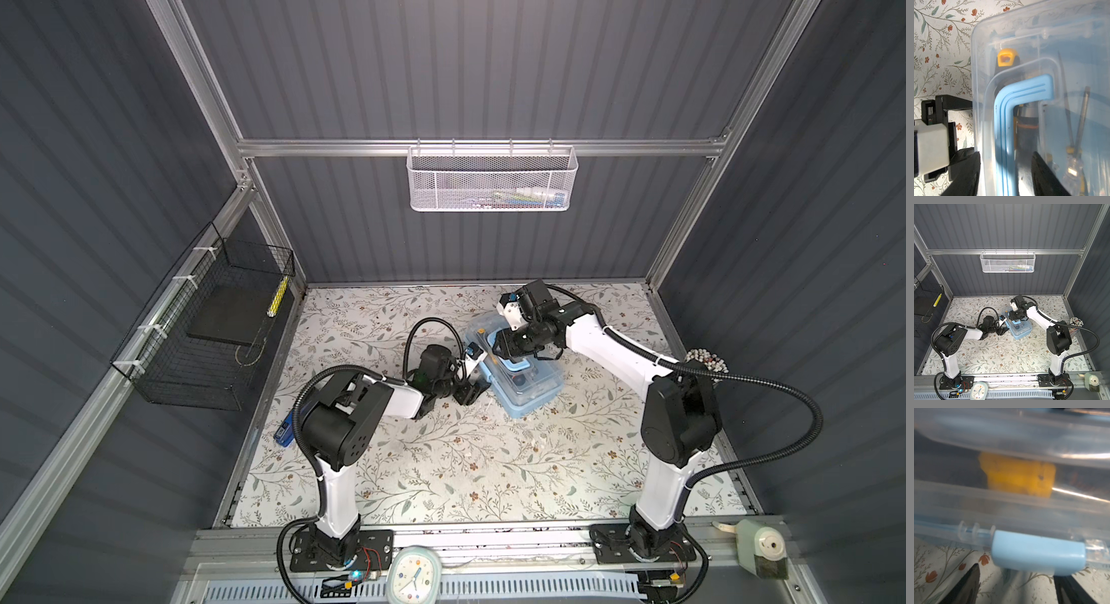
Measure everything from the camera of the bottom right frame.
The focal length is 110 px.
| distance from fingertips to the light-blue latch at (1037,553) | 5 cm |
